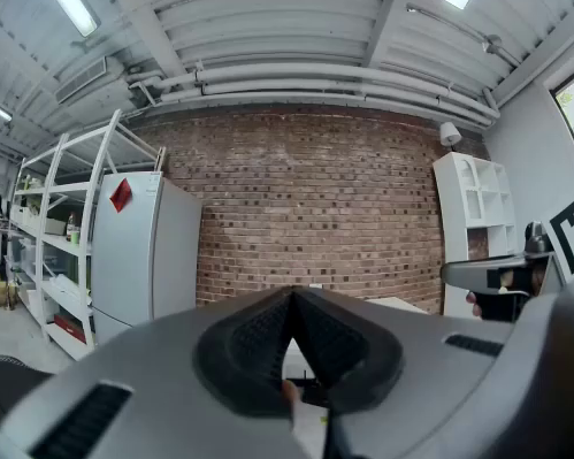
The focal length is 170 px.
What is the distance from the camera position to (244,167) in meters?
1.376

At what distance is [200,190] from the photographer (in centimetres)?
136.4

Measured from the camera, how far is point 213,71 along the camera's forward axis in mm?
999

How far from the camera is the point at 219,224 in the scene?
4.395 feet

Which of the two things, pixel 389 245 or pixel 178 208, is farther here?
pixel 389 245

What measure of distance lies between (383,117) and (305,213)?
1.327 m

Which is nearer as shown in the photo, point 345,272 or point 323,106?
point 345,272

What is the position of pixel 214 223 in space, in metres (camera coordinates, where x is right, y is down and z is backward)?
(-0.581, -0.037, -1.341)

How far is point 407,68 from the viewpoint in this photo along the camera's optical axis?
1086 millimetres

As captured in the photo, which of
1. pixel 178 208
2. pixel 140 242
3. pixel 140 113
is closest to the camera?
pixel 140 242

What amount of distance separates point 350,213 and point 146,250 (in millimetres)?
1366

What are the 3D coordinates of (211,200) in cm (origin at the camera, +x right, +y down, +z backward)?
(-62.9, -22.7, -135.6)

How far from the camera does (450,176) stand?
114.4 centimetres

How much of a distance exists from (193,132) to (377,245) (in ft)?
6.444

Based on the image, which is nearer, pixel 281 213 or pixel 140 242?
pixel 140 242

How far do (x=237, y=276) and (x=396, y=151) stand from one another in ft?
5.912

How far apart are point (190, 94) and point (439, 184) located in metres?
2.477

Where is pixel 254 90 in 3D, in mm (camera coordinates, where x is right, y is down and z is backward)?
(-299, -1238, -1246)

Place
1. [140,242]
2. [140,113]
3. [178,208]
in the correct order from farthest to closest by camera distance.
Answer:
1. [140,113]
2. [178,208]
3. [140,242]

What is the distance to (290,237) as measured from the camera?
1.330 metres

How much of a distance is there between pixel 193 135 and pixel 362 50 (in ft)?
6.139

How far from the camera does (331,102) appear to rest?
4.668ft

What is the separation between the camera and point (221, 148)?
4.567ft
